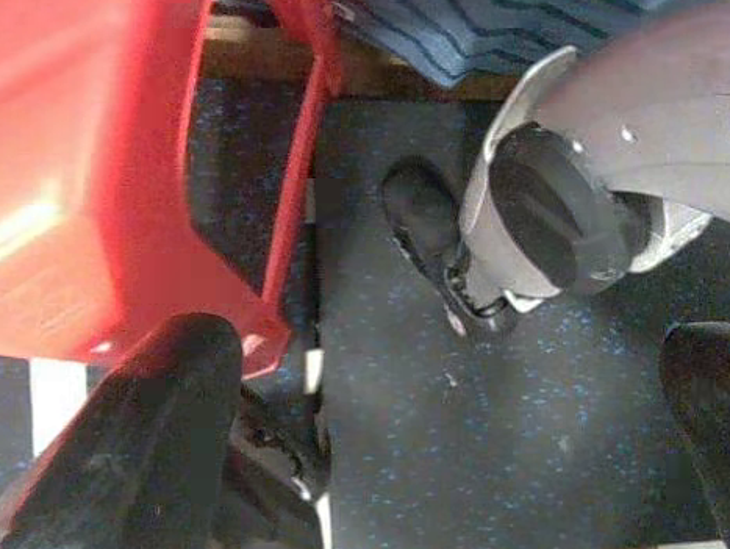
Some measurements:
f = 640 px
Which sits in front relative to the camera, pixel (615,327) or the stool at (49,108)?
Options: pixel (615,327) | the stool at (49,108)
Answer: the stool at (49,108)
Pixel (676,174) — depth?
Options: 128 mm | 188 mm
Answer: 188 mm
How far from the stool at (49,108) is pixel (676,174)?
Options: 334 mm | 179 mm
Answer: 179 mm
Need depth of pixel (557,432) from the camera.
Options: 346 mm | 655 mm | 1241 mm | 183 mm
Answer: 655 mm
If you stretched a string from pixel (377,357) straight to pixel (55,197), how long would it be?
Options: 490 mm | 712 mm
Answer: 490 mm
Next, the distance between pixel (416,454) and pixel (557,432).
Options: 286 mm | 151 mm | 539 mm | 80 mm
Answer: 151 mm
